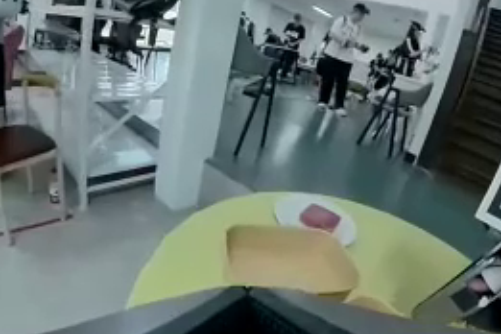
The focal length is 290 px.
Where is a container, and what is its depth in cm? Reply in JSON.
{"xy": [290, 258], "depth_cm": 39.8}
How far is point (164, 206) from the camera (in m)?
1.608
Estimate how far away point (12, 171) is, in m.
1.493
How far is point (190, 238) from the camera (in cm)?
39.6
